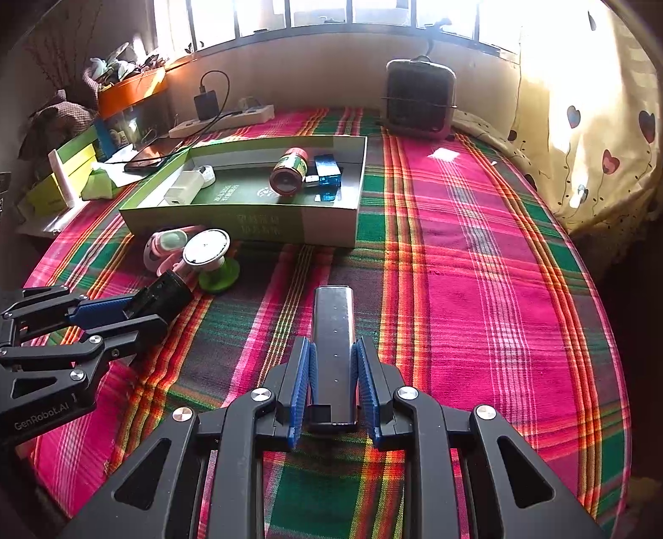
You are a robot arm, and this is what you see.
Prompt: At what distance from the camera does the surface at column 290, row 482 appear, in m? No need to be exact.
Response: 0.09 m from the camera.

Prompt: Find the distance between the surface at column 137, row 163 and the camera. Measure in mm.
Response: It's about 338 mm away.

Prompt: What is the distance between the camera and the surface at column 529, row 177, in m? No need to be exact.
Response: Roughly 0.35 m from the viewpoint.

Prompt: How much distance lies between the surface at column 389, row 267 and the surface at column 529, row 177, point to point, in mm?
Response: That's roughly 408 mm.

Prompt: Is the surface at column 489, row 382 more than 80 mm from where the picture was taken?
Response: yes

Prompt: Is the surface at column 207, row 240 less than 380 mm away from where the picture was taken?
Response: yes

